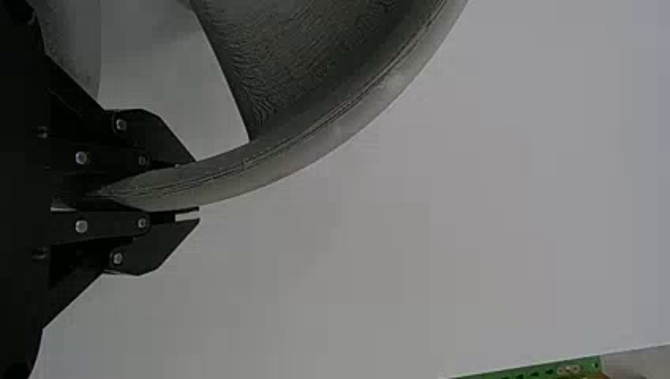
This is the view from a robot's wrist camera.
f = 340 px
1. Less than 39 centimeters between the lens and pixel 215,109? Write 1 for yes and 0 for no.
1
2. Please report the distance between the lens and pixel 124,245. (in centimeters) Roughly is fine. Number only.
11
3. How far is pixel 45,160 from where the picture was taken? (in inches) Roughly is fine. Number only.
3
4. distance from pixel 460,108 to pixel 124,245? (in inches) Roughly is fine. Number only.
8
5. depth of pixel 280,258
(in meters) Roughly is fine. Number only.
0.23
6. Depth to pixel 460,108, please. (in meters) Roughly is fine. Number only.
0.23
